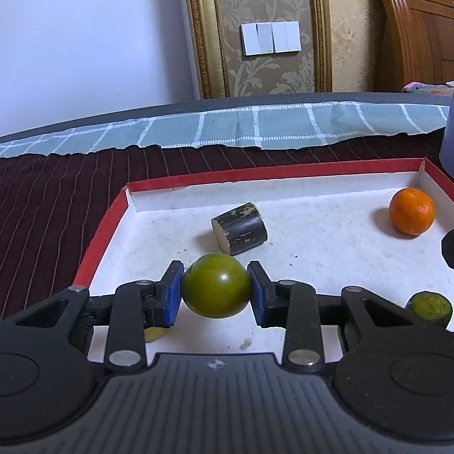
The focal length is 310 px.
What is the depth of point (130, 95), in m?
0.842
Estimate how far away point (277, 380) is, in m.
0.053
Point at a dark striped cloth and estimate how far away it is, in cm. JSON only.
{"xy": [14, 230], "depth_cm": 30.6}
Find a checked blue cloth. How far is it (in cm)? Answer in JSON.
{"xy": [259, 125], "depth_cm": 45.6}
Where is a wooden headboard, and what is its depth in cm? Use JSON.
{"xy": [414, 34], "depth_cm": 76.3}
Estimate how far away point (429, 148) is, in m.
0.346
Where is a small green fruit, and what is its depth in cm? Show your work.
Pixel: (216, 286)
Edge pixels: (215, 252), (215, 318)
Apparent size = 318 - 252 = 66 px
True size ~ 3.0 cm
Distance = focal length * true size / apparent size = 310 * 3.0 / 66 = 14.1 cm
